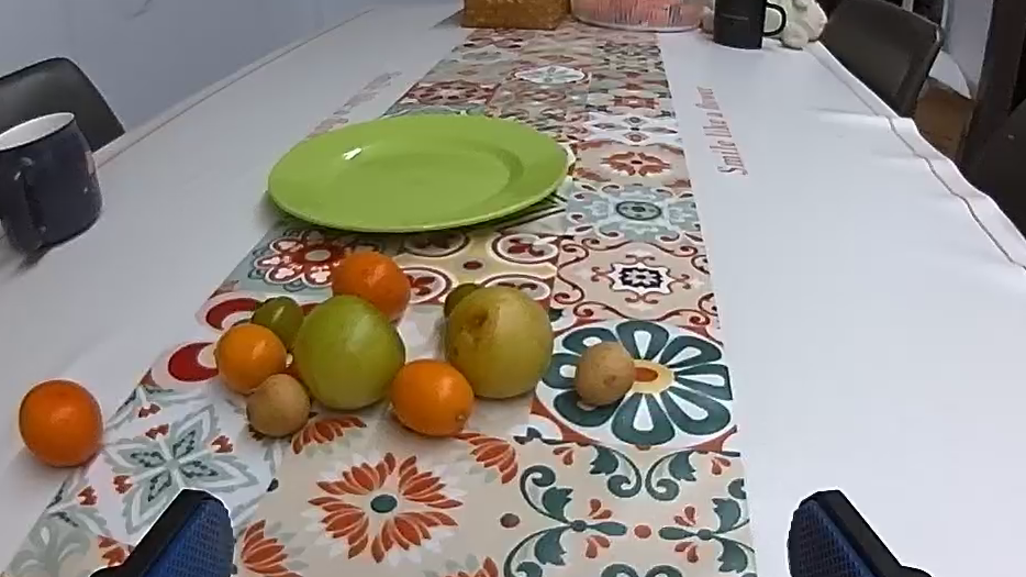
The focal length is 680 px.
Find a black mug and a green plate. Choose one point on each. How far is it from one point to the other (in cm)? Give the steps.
Black mug: at (40, 164), depth ≈ 39.9 cm
Green plate: at (393, 174), depth ≈ 50.9 cm
Offset across the image ≈ 25.2 cm
Depth offset = 50.9 − 39.9 = 11.0 cm
Straight-line distance = √(offset across the image² + depth offset²) = √(25.2² + 11.0²) = 27.5 cm
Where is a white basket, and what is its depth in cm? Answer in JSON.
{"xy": [608, 0], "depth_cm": 103.7}
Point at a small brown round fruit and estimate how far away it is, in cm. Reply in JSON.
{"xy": [278, 407], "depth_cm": 26.7}
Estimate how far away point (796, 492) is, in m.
0.249
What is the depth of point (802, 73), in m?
0.855
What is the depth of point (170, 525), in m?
0.092
